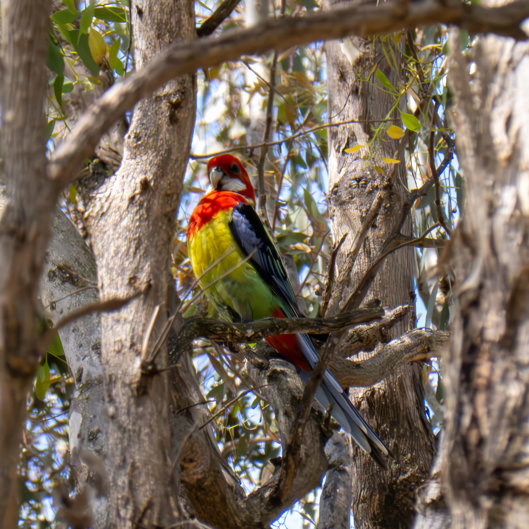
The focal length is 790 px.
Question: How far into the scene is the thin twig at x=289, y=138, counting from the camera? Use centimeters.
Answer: ~73.1cm.

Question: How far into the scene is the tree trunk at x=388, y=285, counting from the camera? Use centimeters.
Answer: ~68.8cm.

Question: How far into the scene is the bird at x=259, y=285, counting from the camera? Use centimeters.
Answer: ~70.1cm.

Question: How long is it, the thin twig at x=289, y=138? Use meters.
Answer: ~0.198m.

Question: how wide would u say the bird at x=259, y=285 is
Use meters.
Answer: ~0.071m.

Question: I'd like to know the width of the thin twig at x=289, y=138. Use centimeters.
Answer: ~0.3cm.

